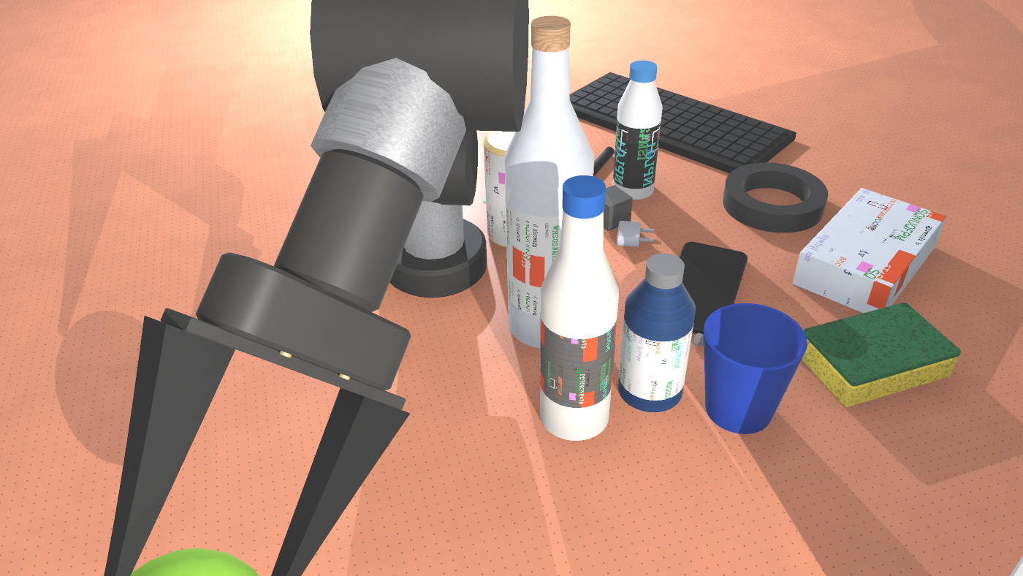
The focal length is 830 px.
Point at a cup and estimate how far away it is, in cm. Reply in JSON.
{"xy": [754, 345], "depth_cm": 71.3}
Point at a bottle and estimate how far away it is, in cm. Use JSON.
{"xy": [638, 132], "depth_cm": 93.2}
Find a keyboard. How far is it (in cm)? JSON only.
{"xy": [689, 126], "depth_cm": 109.5}
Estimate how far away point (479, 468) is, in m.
0.675
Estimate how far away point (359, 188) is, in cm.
36.3
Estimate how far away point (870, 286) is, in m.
0.797
